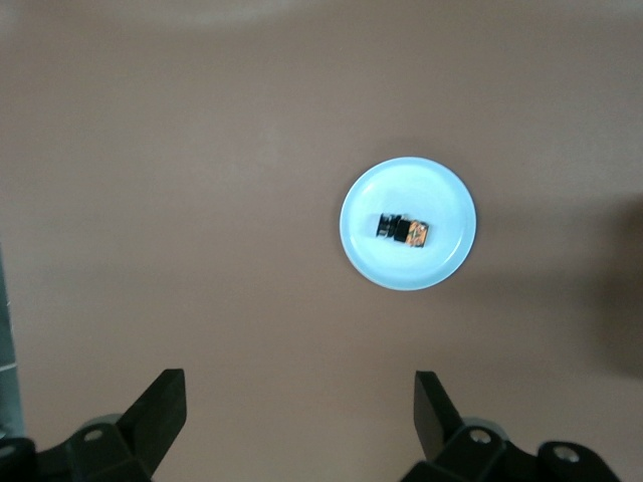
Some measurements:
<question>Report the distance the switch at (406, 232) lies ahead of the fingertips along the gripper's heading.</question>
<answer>15 in</answer>
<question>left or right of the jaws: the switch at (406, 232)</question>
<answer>right</answer>
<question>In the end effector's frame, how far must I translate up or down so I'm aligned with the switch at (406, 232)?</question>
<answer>2 in up</answer>
